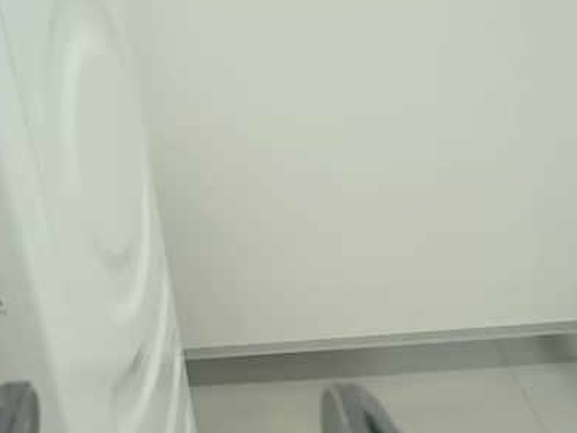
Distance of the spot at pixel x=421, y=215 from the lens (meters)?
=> 1.107 metres
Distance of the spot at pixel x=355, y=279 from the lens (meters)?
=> 1.136 metres
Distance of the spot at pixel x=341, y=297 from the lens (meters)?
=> 1.145 metres
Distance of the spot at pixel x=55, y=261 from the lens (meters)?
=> 0.455 metres
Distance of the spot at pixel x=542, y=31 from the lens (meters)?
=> 1.027 metres
